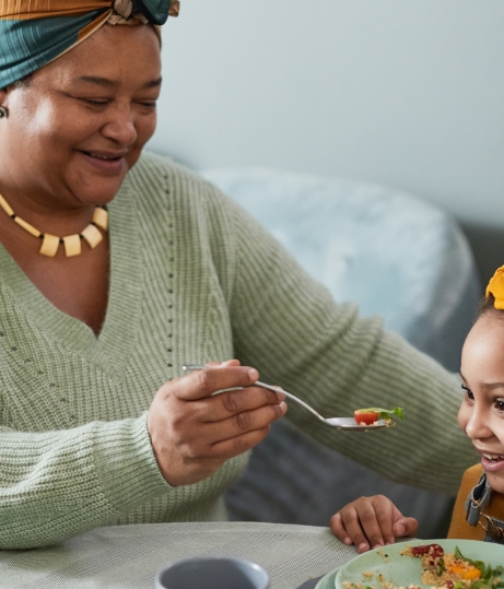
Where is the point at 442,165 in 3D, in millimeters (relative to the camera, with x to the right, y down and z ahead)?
(402, -273, 2172)

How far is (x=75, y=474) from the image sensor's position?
3.60 ft

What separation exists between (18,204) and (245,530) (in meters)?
0.63

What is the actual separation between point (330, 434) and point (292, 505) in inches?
17.9

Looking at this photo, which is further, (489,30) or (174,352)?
(489,30)

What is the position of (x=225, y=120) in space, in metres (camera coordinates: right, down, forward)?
(-0.06, -0.43, 2.55)

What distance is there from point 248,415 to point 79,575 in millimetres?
234

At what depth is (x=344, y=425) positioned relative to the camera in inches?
47.9

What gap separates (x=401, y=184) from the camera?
2.25m

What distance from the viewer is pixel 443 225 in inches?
80.9

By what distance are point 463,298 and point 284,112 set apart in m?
0.70

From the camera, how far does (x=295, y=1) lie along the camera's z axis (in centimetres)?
233

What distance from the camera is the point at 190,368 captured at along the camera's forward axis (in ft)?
3.46

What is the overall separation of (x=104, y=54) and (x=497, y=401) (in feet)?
2.25

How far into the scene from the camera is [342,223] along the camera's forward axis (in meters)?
2.16

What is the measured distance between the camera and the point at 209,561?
0.80 meters

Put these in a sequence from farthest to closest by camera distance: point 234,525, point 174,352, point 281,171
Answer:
point 281,171 > point 174,352 > point 234,525

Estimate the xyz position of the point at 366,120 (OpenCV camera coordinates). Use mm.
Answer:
(253, -383, 2270)

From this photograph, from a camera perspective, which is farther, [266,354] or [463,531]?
[266,354]

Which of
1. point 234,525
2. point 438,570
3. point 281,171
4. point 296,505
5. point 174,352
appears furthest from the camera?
point 281,171

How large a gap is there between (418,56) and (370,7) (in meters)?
0.16

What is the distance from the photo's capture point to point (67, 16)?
1344 mm

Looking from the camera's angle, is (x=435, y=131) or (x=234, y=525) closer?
(x=234, y=525)
